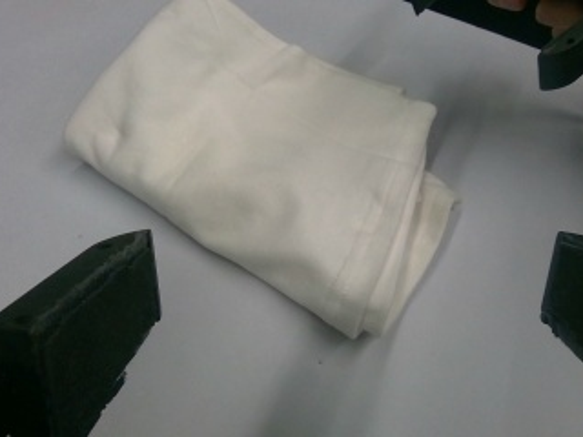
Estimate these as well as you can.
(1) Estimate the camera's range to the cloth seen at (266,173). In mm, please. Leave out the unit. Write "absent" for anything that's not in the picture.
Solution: 197
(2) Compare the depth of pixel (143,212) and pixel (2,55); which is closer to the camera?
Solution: pixel (143,212)
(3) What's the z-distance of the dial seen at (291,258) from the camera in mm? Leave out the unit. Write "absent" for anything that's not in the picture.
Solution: absent
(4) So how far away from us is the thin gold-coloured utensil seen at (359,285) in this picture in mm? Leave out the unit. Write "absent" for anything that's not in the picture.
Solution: absent
